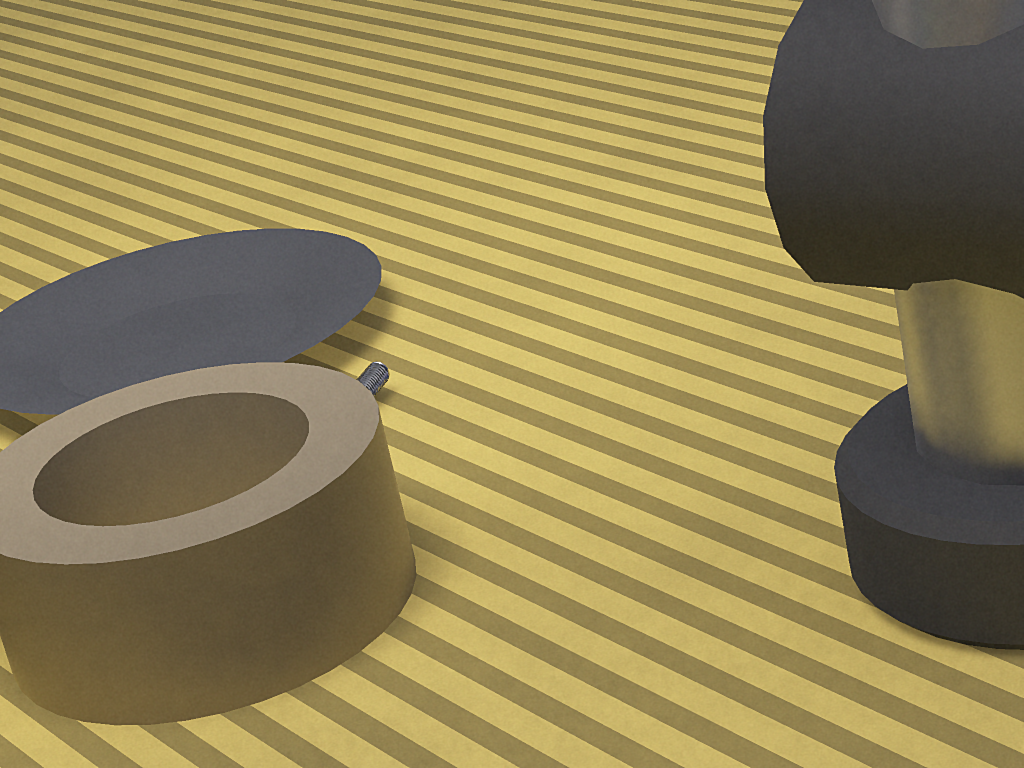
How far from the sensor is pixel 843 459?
61.9 cm

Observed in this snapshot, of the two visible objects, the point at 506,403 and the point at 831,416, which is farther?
the point at 506,403

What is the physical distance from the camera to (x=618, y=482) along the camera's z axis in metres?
0.71

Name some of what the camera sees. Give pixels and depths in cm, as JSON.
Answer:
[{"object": "plate", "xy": [180, 313], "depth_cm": 88.5}]

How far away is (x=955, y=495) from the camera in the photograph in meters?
0.59

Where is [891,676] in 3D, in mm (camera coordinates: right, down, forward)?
(90, 69, 588)

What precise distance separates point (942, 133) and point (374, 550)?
0.19 metres

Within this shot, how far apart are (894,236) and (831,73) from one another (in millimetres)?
40

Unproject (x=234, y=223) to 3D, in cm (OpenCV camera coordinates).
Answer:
(-10.9, -6.3, 97.4)

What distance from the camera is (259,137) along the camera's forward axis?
3.509ft

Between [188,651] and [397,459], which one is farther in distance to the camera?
[397,459]

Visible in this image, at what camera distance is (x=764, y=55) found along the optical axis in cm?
103.6

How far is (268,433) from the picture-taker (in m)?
0.70

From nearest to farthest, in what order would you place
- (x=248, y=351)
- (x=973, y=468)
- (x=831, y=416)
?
(x=973, y=468) → (x=831, y=416) → (x=248, y=351)

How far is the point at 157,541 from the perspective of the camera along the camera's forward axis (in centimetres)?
62.0

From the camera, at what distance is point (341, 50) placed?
116.8 centimetres

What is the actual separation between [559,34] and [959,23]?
0.58 m

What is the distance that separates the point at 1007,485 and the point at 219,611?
0.20m
